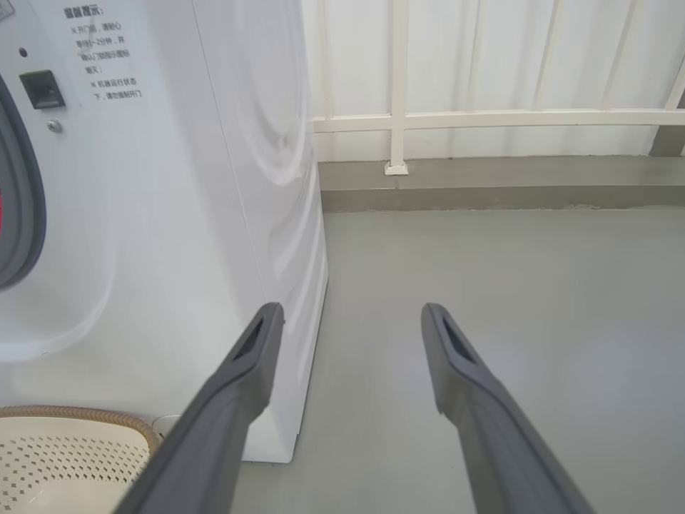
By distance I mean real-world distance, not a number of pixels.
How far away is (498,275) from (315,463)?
582 mm

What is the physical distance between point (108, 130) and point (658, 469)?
2.299 ft

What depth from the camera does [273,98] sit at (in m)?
0.40

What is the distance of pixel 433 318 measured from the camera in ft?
0.33

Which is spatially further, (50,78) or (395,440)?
(395,440)

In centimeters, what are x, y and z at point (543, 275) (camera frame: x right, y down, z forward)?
(46.0, 4.2, 80.0)

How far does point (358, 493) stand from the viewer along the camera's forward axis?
0.43 metres

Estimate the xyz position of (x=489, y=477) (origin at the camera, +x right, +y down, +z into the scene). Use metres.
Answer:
(0.028, 0.041, 0.062)

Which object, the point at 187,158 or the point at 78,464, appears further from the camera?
the point at 78,464

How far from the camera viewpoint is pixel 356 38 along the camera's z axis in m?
1.08

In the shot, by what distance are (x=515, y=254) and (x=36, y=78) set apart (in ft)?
3.00

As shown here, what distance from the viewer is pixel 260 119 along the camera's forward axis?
0.35 metres

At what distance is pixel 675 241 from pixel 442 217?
1.938ft

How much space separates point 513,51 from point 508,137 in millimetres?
264

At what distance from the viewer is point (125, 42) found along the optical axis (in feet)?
0.62

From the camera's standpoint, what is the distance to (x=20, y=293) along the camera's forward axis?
326 millimetres

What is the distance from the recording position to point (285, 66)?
17.90 inches

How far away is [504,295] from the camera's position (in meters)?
0.75

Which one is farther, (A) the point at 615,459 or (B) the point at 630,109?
(B) the point at 630,109

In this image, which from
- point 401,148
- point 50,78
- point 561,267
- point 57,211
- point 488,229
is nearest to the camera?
point 50,78

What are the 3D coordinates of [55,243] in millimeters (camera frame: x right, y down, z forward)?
(-244, -11, 291)

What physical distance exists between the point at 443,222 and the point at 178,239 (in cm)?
90.0

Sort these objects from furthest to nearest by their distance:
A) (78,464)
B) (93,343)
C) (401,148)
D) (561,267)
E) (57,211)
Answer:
(401,148), (561,267), (78,464), (93,343), (57,211)
